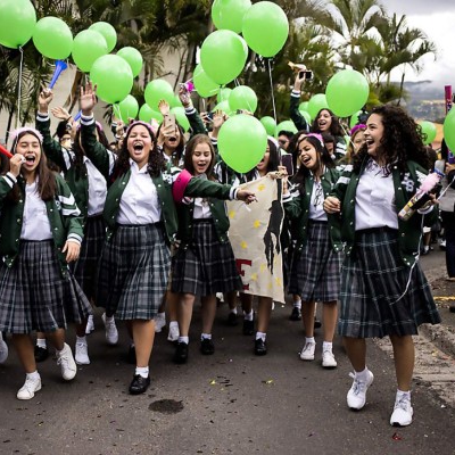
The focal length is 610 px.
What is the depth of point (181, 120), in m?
8.844
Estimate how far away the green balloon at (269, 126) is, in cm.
973.4
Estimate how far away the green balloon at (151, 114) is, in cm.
918.0
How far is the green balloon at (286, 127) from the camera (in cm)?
959.0
